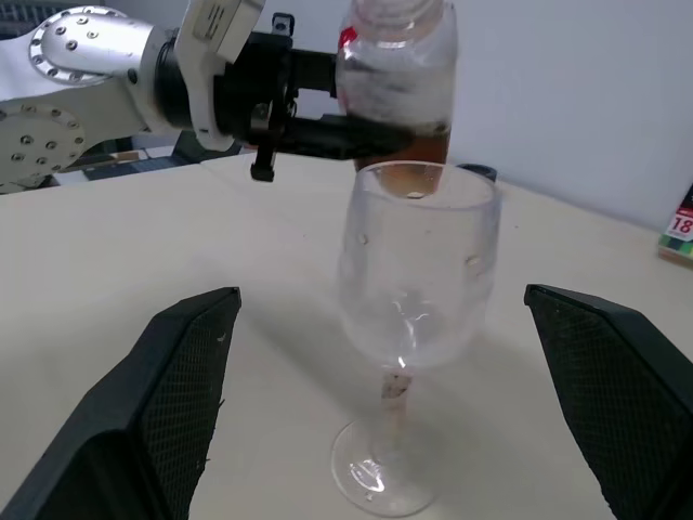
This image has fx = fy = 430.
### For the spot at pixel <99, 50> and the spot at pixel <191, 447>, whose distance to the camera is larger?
the spot at pixel <99, 50>

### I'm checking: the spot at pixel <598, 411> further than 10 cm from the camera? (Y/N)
N

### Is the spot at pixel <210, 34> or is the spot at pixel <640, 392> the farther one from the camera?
the spot at pixel <210, 34>

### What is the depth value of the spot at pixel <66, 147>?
24.9 cm

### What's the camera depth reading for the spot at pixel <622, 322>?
7.4 cm

